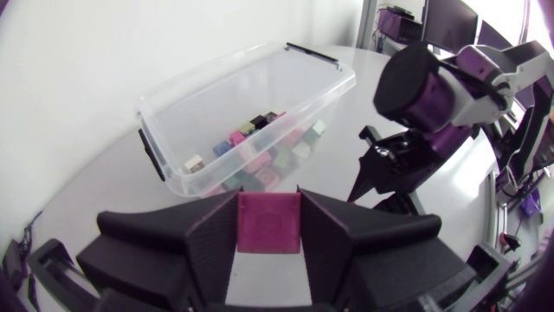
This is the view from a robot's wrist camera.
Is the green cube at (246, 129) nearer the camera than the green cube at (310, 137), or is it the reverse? The green cube at (310, 137)
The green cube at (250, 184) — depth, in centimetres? 24.8 cm
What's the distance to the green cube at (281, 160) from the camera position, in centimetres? 28.2 cm
